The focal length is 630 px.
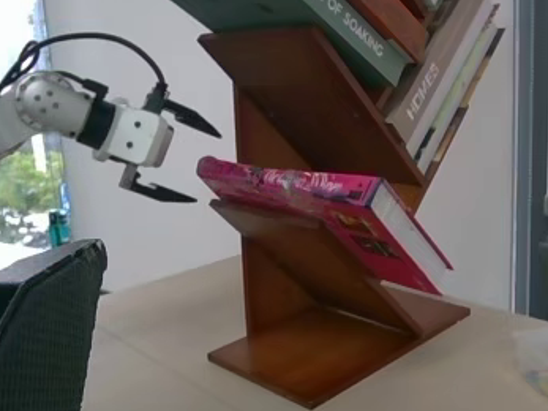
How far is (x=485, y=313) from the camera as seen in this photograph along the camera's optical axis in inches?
30.30

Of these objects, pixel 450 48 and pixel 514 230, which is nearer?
pixel 450 48

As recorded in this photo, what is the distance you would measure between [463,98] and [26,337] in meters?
0.638

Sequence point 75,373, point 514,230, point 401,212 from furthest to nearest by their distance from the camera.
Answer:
point 514,230 > point 401,212 > point 75,373

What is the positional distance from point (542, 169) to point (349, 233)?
1.643ft

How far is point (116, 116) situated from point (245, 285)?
0.771ft

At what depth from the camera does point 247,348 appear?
2.196 feet

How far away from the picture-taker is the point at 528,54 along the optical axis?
87.2cm

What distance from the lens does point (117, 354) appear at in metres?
0.699

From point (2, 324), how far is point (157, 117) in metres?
0.520

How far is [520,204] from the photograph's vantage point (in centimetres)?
91.0

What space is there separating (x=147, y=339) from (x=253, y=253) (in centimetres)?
17.5

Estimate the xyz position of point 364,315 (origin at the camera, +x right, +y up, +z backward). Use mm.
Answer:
(104, -127, -727)

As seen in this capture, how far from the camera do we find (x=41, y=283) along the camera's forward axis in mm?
78

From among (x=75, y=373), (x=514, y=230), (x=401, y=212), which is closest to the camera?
(x=75, y=373)

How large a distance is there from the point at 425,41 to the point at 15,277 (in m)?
0.532

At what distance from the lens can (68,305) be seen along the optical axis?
8.6cm

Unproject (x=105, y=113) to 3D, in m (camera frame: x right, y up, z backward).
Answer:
(-0.155, 0.085, -0.567)

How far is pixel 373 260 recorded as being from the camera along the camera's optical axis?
21.37 inches

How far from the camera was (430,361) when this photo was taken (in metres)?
0.644

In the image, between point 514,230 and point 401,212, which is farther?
point 514,230

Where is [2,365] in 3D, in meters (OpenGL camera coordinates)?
(-0.029, -0.017, -0.067)
